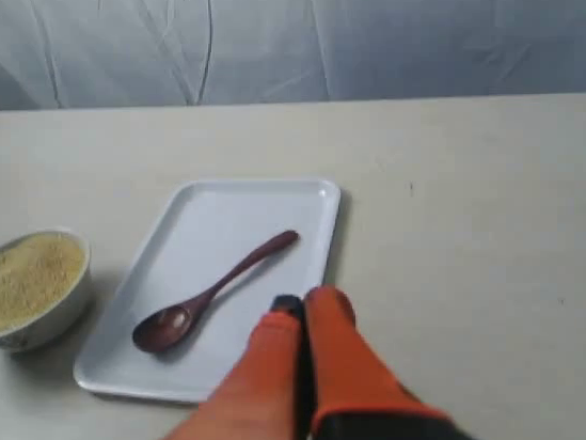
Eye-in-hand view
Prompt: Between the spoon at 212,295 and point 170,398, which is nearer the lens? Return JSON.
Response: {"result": "point 170,398"}

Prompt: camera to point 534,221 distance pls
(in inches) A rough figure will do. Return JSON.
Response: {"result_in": 19}

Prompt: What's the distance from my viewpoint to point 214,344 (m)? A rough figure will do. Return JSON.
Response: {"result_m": 0.45}

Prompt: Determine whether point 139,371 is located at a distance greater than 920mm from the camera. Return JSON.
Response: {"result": false}

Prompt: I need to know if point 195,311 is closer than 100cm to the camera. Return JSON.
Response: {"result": true}

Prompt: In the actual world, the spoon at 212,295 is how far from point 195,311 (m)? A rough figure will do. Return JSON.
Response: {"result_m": 0.02}

